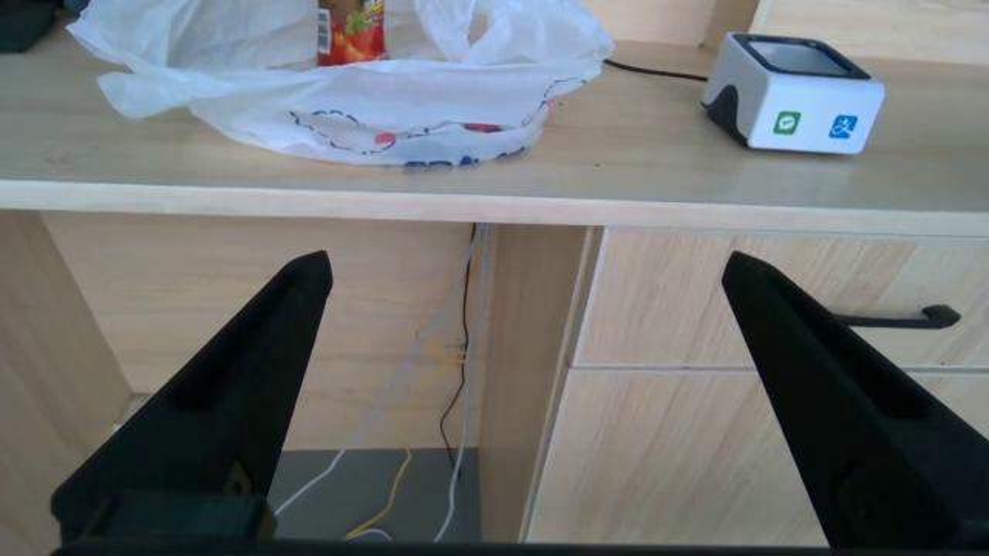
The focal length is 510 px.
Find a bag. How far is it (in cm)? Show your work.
Position in the image: (387, 93)
Edge pixels: (98, 82), (586, 82)
Size in pixels = 586 - 98 = 488 px
Actual size ≈ 30.5 cm
Depth = focal length × actual size / size in pixels = 510 × 30.5 / 488 = 31.9 cm
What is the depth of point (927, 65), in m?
0.603
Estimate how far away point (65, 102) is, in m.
0.386
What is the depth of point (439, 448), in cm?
118.8
